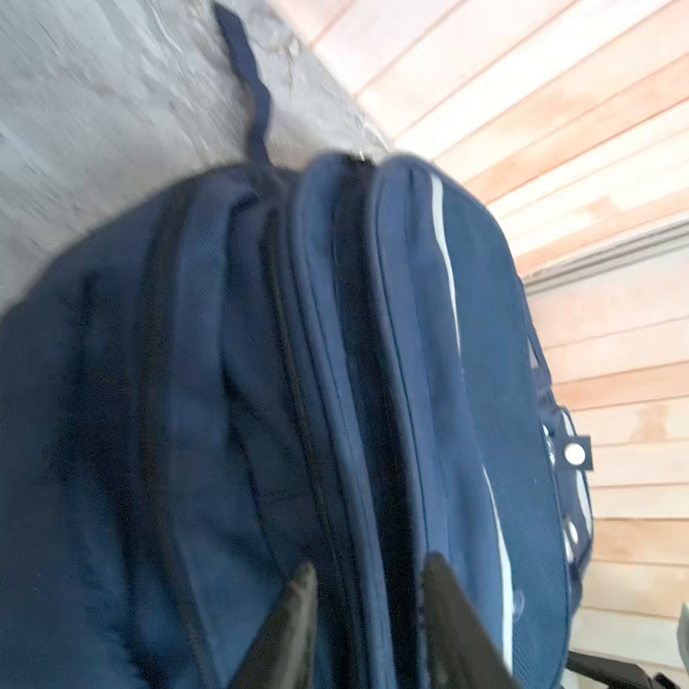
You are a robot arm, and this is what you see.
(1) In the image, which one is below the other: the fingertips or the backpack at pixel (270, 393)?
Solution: the fingertips
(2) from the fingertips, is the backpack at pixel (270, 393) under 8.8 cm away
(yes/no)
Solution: yes
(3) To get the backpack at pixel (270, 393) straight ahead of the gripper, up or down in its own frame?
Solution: up
